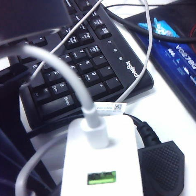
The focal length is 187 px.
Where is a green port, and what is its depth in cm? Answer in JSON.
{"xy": [101, 178], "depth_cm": 8.5}
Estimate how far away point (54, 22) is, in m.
0.079
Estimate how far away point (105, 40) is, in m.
0.254
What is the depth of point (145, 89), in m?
0.231
